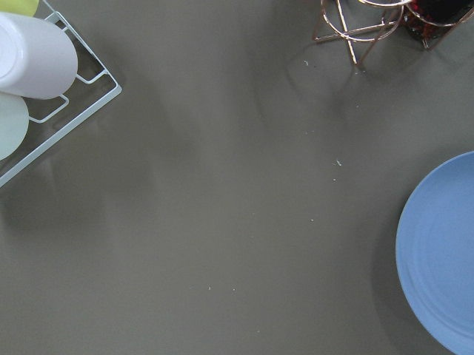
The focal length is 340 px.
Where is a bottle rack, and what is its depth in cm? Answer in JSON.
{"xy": [53, 122], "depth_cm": 41.5}
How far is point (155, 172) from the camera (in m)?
0.403
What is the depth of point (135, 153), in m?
0.407
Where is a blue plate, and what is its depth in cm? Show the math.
Location: (435, 233)
Endpoints: (435, 169), (435, 337)
Apparent span = 337 − 169 = 168 px
Real span ≈ 17.4 cm
Distance = focal length × real span ÷ apparent span = 340 × 17.4 ÷ 168 = 35.2 cm
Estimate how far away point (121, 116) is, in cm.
41.4
